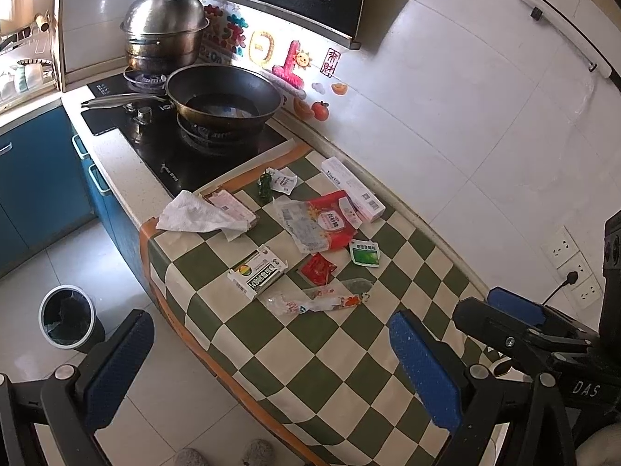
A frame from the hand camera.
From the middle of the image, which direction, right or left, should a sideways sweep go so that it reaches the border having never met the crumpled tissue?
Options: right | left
right
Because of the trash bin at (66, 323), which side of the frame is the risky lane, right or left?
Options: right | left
left
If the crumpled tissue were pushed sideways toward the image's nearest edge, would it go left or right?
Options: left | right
left
